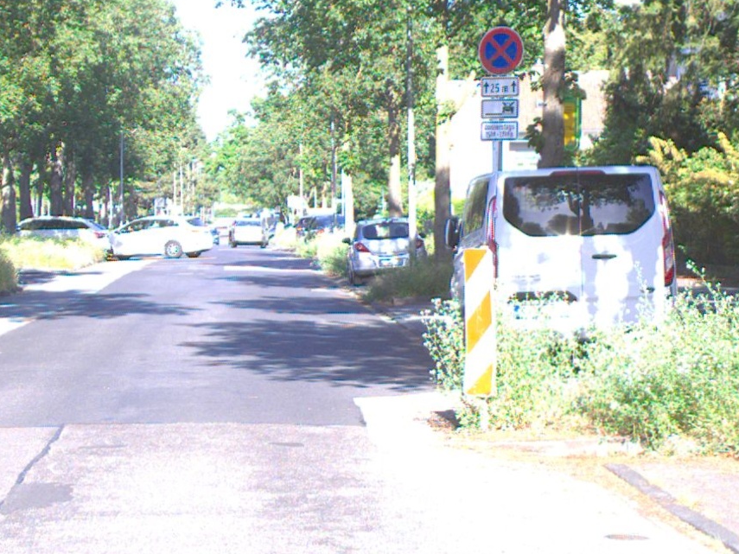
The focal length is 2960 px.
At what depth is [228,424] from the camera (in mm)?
21436

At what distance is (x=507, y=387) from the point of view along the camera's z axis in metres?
20.5

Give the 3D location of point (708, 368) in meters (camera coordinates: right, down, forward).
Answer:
(2.12, 0.57, 18.74)

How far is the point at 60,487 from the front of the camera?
17.1 metres

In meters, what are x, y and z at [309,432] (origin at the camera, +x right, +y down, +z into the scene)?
(-0.42, 1.10, 21.18)

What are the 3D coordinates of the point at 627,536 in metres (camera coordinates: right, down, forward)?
(1.28, 1.28, 14.85)

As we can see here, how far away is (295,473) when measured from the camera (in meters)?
17.8

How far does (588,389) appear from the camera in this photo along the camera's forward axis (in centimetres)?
2103

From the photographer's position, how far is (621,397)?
19.7m

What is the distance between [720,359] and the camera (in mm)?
18786

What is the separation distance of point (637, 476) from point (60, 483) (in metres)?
3.58

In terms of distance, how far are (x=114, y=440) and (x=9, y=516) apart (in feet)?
16.1

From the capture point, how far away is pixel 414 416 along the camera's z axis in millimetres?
22899

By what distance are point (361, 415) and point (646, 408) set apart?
3745 mm

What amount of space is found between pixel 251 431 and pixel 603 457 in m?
2.85

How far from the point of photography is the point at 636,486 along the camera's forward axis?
1759 cm
